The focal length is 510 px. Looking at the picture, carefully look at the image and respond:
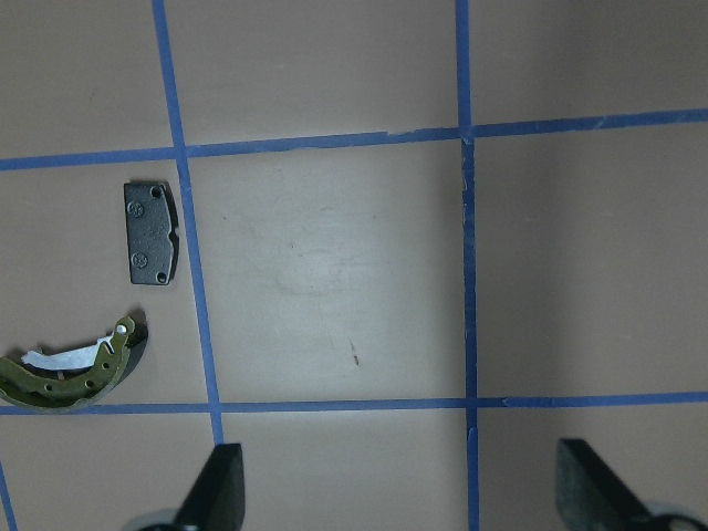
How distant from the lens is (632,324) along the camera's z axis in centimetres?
43.7

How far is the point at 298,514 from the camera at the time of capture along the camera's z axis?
50.8 centimetres

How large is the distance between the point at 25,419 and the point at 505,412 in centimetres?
46.6

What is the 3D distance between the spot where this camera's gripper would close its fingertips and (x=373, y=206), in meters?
0.292

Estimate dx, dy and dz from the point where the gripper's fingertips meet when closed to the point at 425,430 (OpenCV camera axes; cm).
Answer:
(5.1, 9.4, 31.5)

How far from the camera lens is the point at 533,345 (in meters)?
0.448

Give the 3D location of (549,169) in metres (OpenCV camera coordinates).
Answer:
(0.155, -0.079, 0.413)

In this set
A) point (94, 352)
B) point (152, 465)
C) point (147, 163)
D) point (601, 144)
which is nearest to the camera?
point (601, 144)

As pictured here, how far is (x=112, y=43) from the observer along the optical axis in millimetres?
418

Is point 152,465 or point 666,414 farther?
point 152,465

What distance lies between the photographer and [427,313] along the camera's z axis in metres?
0.449

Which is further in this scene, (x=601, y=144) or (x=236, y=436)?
(x=236, y=436)

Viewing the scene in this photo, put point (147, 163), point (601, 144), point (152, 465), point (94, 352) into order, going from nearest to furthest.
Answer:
point (601, 144) < point (147, 163) < point (94, 352) < point (152, 465)

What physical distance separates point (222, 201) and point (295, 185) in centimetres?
6.6

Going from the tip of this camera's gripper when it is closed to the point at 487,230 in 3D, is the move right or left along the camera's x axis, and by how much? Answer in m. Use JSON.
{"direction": "right", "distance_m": 0.096}

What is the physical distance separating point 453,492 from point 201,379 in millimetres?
261

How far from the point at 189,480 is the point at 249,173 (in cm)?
31.1

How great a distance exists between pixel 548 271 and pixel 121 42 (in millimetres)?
400

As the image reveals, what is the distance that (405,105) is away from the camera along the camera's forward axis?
41.1 centimetres

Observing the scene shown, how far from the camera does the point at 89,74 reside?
42.5 centimetres

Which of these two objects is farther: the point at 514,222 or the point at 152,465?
the point at 152,465

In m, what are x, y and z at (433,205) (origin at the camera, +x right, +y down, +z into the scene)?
(0.063, -0.052, 0.427)

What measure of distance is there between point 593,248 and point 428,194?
0.470 feet

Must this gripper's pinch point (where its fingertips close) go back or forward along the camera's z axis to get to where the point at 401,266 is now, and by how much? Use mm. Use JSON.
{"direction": "forward", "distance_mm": 281}

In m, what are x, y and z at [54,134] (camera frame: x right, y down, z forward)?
(-0.260, -0.114, 0.440)

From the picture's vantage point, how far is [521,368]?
1.490 feet

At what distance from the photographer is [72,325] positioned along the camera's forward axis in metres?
0.480
